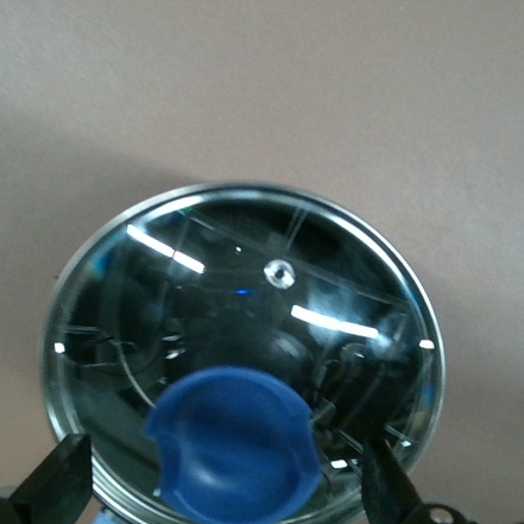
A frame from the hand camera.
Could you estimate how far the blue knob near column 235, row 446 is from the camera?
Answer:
Approx. 15.2 centimeters
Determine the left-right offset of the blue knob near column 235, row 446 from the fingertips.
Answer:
0.3 centimeters to the right
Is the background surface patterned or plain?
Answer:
plain, no pattern
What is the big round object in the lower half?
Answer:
a glass lid with a blue knob
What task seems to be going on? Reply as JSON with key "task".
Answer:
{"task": "grasping or handling a glass lid"}
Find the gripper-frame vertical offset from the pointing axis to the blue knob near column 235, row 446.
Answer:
1.2 centimeters up
